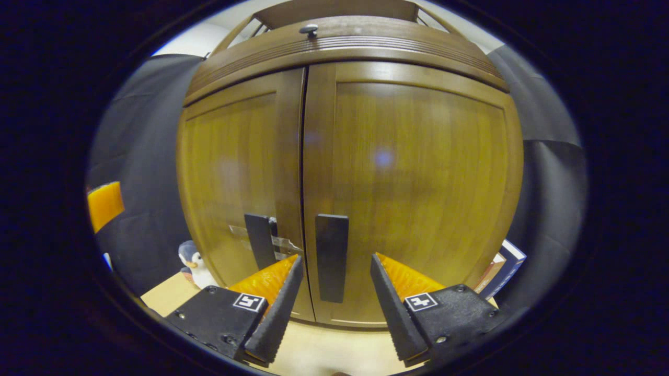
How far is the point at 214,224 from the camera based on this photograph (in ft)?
0.745

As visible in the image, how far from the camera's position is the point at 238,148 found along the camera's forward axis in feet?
0.612

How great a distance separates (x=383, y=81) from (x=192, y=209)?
37.7 centimetres

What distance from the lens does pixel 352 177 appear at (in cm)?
18.0

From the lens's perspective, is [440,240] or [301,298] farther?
[301,298]

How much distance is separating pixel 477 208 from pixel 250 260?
36.0cm

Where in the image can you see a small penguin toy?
(191,261)

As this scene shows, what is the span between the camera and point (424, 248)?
189 millimetres

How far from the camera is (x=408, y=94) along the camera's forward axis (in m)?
0.141

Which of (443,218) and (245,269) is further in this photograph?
(245,269)

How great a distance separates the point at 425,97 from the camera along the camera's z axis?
0.454ft

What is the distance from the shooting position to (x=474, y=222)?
16.6cm

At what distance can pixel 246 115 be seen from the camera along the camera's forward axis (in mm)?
173

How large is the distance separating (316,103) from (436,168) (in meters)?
0.156

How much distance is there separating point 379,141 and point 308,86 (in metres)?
0.112

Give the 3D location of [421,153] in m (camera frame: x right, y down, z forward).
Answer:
(0.092, -0.047, 0.158)

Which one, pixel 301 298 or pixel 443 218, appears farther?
pixel 301 298

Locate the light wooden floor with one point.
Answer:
[324,355]

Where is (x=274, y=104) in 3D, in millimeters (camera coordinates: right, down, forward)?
(-73, -120, 167)
